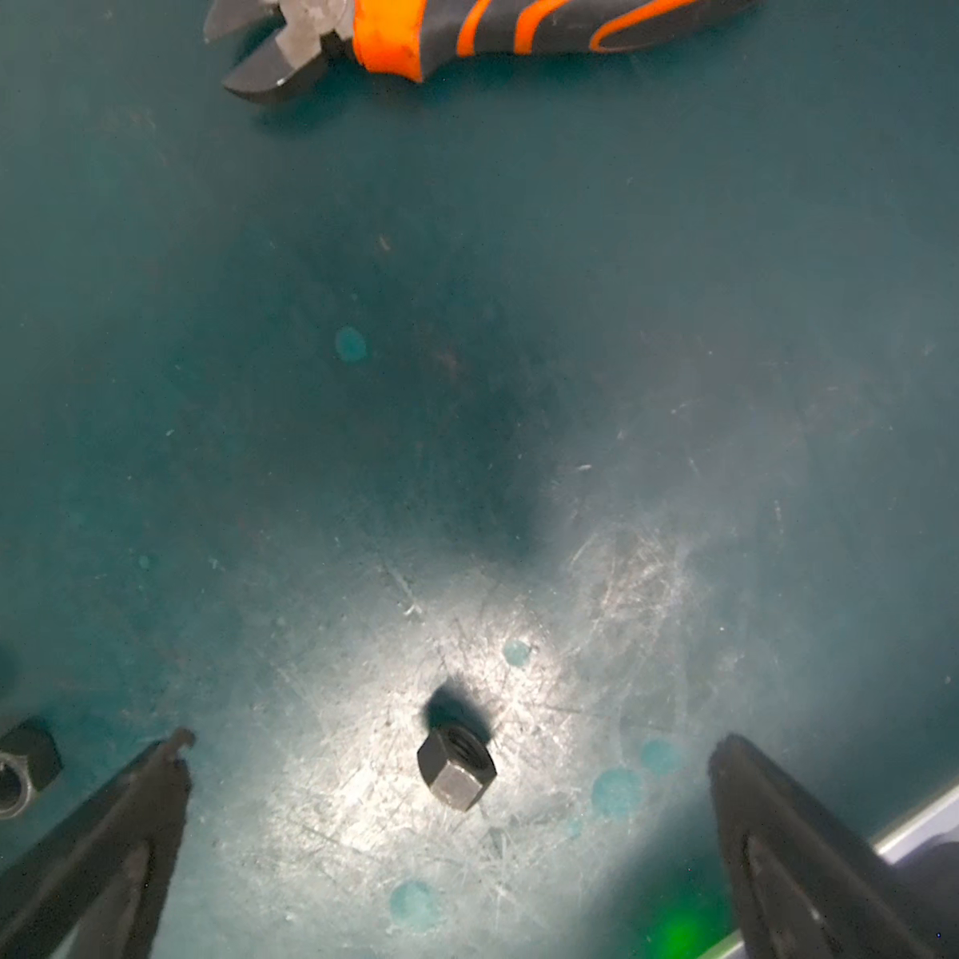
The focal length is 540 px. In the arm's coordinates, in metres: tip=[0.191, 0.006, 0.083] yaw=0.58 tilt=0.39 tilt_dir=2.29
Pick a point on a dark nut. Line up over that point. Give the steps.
Dark nut: at (458, 767)
Where the gripper would land: (455, 615)
Error right in the picture ≈ 0.001 m
Error up in the picture ≈ -0.034 m
Picture right, in the arm's axes = (cos(yaw), sin(yaw)) = (cos(0.58), sin(0.58)) = (0.836, 0.548)
Picture up, in the arm's axes = (-sin(yaw), cos(yaw)) = (-0.548, 0.836)
Move = error right × picture right + error up × picture up = 0.001 × (0.836, 0.548) + (-0.034) × (-0.548, 0.836) = (0.019, -0.028) m
New position = tip + move = (0.191, 0.006) + (0.019, -0.028) = (0.210, -0.022) m
Distance to move = √(0.019² + (-0.028)²) = 0.034 m
Lined up before the move (within 0.02 m)? 0.034 ≥ 0.02, so no
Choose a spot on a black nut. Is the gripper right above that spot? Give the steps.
Black nut: at (16, 767)
Where the gripper would land: (455, 615)
Error right in the picture ≈ -0.134 m
Error up in the picture ≈ -0.041 m
Picture right, in the arm's axes = (cos(yaw), sin(yaw)) = (cos(0.58), sin(0.58)) = (0.836, 0.548)
Picture up, in the arm's axes = (-sin(yaw), cos(yaw)) = (-0.548, 0.836)
Move = error right × picture right + error up × picture up = -0.134 × (0.836, 0.548) + (-0.041) × (-0.548, 0.836) = (-0.090, -0.108) m
New position = tip + move = (0.191, 0.006) + (-0.090, -0.108) = (0.101, -0.102) m
Distance to move = √((-0.090)² + (-0.108)²) = 0.141 m
Lined up (within 0.02 m)? 0.141 ≥ 0.02, so no
